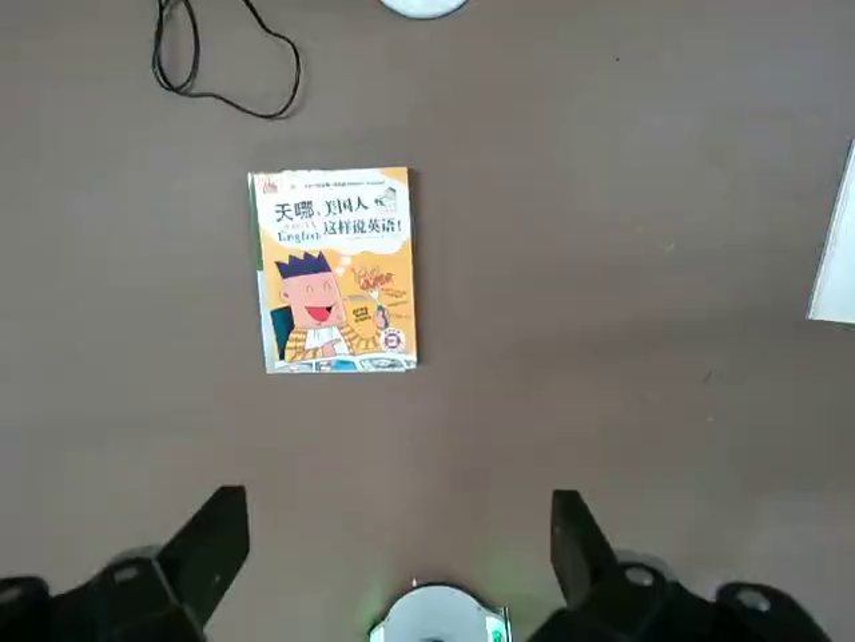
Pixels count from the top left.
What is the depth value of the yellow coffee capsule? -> This photo doesn't show any yellow coffee capsule.
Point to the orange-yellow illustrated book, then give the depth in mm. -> (335, 268), 594 mm
